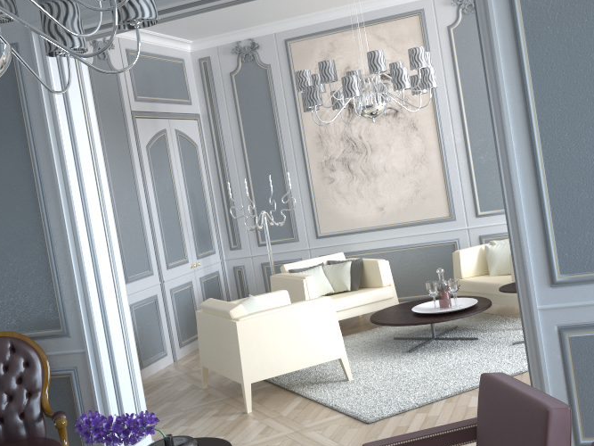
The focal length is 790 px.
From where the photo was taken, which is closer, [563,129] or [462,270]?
[563,129]

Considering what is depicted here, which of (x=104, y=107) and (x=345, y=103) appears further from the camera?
(x=104, y=107)

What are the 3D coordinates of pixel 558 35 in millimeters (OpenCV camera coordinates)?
(1007, -721, 3005)

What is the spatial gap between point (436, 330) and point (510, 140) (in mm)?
3120

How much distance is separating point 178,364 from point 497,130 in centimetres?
400

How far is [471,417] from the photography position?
3.98 meters

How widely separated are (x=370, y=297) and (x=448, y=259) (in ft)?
3.19

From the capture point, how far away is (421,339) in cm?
578

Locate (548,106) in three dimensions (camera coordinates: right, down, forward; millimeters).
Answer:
(977, -452, 3045)

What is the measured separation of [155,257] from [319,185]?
1.68 metres

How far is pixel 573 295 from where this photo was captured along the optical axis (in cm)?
309

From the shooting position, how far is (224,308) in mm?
4925

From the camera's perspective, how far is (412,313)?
18.5 feet

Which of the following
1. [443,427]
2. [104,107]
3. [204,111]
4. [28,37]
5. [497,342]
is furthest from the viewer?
[204,111]

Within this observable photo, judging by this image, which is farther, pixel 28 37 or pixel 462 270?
pixel 462 270

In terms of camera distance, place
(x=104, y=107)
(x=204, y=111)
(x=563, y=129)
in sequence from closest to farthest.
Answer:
(x=563, y=129), (x=104, y=107), (x=204, y=111)

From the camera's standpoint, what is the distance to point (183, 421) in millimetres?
4757

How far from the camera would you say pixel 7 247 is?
3.97 meters

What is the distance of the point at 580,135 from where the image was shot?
3.02 metres

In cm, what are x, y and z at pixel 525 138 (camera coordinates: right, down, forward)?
(90, -33, 309)

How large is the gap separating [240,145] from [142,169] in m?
1.27

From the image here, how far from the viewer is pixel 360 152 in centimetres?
706

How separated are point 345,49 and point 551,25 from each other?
13.5 feet
